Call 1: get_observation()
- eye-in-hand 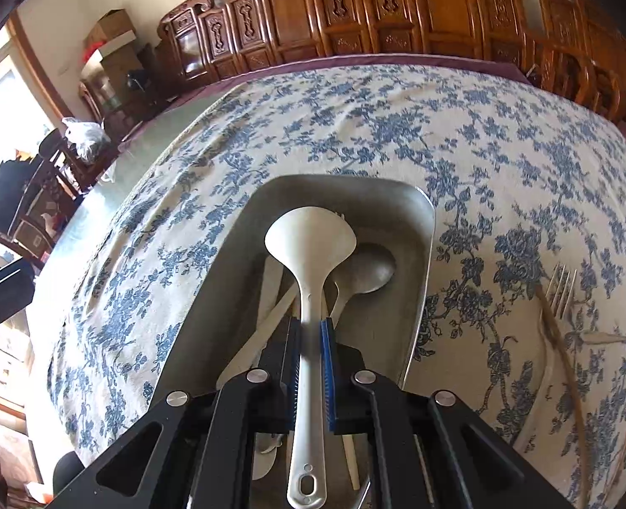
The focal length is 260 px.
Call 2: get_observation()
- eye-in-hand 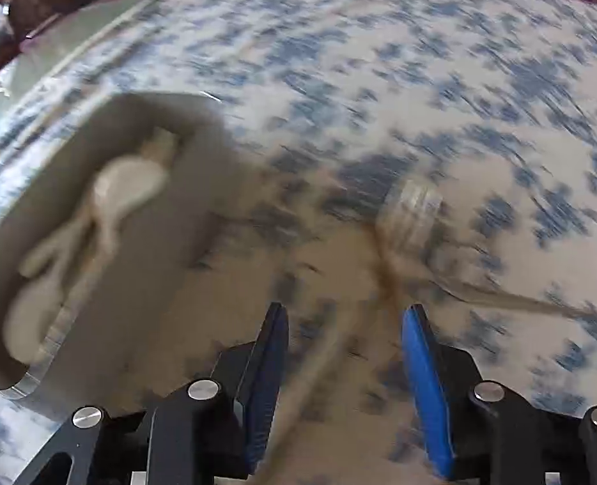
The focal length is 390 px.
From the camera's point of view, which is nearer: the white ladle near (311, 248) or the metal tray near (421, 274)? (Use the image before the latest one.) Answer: The white ladle
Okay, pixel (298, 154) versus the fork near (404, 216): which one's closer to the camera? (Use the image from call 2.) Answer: The fork near (404, 216)
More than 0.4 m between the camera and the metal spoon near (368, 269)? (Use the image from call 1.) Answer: No
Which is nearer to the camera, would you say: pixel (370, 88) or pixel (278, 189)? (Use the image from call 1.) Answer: Pixel (278, 189)
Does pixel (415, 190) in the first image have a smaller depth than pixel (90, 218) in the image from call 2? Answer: Yes
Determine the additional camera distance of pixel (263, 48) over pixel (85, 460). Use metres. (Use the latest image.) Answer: Approximately 0.312 m
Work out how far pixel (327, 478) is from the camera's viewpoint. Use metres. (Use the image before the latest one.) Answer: Approximately 0.112 m
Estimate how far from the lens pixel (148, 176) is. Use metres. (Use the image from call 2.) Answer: Approximately 0.244 m
